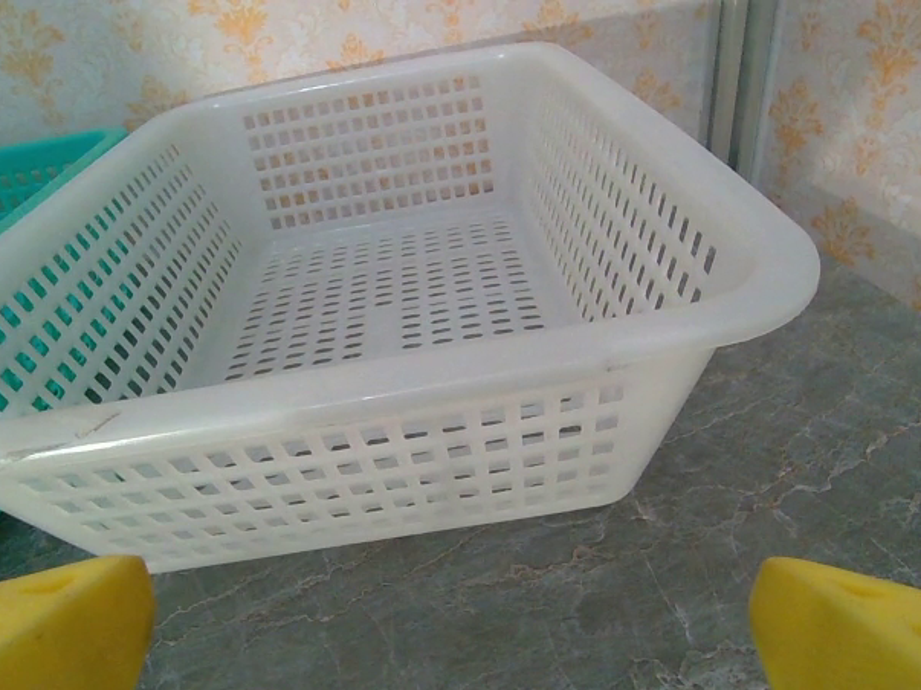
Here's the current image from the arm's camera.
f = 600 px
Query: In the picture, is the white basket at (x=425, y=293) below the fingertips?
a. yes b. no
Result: b.
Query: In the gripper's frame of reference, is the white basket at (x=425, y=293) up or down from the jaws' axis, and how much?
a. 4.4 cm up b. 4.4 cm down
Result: b.
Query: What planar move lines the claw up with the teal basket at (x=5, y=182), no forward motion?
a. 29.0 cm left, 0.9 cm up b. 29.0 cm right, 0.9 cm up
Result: a.
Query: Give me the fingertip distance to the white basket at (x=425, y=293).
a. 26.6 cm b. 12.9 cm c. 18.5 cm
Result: a.
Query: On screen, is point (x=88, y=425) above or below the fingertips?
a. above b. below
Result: a.
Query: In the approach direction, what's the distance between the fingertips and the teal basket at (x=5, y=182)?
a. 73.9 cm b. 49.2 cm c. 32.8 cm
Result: c.
